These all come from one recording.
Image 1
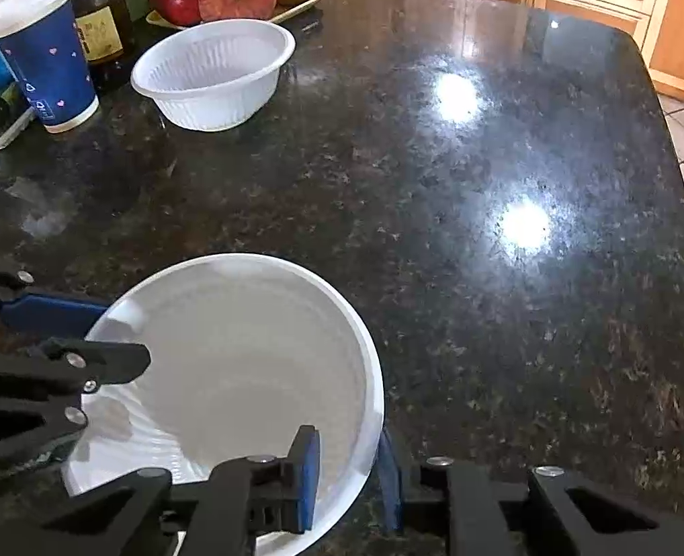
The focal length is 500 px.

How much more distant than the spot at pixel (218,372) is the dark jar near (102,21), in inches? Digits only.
8.5

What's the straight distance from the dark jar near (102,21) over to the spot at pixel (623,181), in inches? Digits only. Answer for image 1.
19.9

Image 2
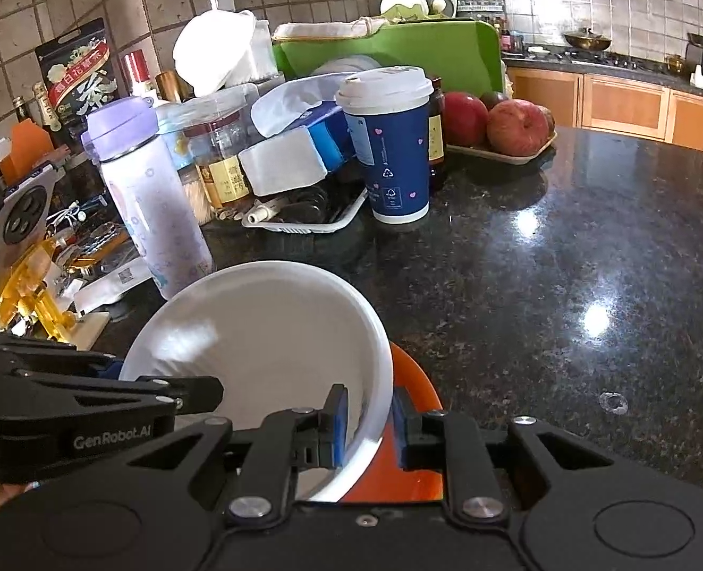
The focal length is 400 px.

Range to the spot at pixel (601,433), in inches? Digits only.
7.8

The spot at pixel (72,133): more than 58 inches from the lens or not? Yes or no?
No

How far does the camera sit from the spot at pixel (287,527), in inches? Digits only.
2.0

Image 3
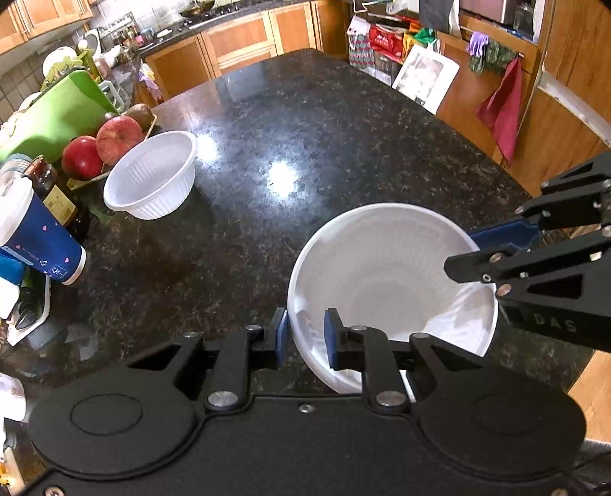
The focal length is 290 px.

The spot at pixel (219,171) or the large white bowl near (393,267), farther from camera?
spot at pixel (219,171)

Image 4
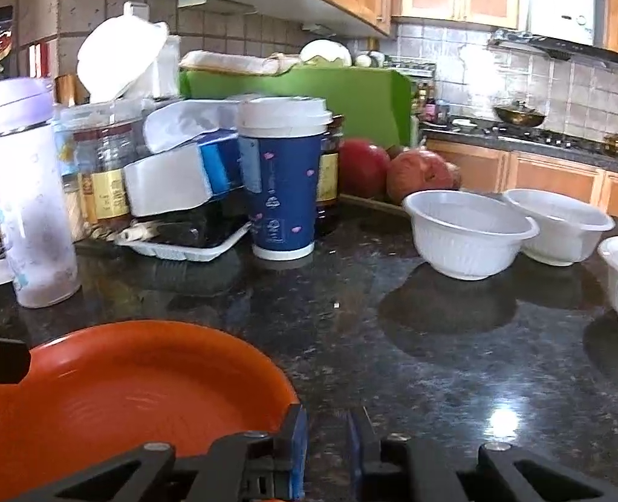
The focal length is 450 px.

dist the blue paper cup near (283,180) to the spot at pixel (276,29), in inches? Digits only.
68.9

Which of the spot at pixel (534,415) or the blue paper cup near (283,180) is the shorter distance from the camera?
spot at pixel (534,415)

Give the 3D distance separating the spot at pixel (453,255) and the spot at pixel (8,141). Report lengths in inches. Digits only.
15.9

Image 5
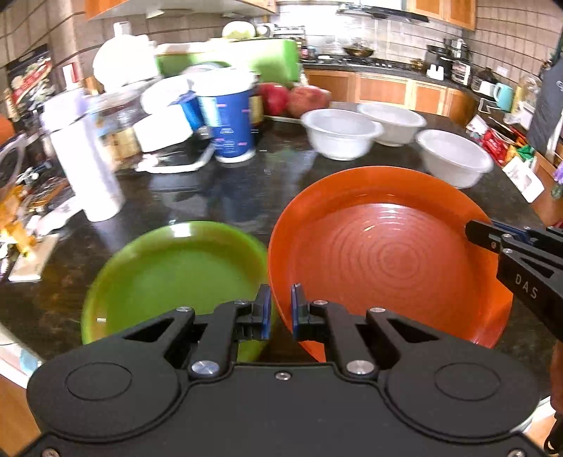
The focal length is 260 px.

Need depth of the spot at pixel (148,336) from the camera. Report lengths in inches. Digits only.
3.0

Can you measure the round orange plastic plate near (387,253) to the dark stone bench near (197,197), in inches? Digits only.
11.0

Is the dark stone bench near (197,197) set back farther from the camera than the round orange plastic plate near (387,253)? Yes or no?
Yes

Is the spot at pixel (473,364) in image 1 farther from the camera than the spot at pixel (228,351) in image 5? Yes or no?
Yes

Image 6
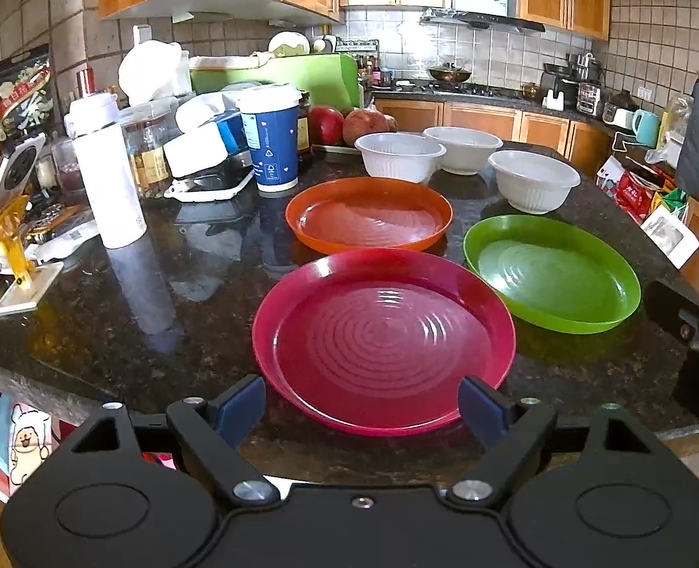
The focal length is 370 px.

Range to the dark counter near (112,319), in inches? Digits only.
12.6

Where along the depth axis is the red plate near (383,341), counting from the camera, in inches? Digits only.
11.2

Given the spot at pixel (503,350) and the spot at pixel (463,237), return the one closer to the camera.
spot at pixel (503,350)

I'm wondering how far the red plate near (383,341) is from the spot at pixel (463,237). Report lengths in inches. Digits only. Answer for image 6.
7.7

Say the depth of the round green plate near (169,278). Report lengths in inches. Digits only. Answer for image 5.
10.2

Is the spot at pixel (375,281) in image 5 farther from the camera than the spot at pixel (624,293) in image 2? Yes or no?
No

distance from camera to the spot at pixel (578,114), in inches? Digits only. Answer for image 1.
15.8

